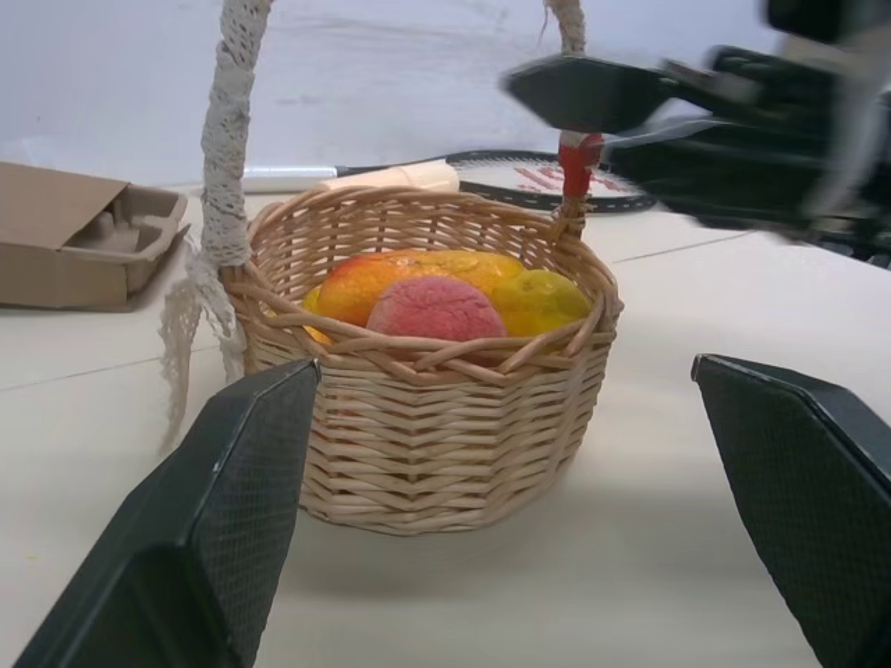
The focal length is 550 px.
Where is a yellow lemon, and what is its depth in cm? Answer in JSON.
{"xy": [542, 295], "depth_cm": 28.1}
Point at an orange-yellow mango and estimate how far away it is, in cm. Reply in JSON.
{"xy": [373, 279], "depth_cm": 28.8}
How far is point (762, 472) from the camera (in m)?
0.081
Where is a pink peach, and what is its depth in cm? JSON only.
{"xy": [435, 311], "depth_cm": 22.3}
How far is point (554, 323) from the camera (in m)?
0.270
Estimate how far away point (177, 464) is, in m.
0.064
